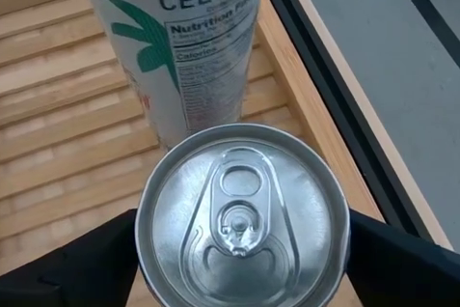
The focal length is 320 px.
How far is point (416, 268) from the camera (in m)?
0.07
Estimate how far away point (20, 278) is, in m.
0.06
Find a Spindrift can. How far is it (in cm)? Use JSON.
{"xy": [244, 220], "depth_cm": 8.0}
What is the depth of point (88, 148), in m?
0.23
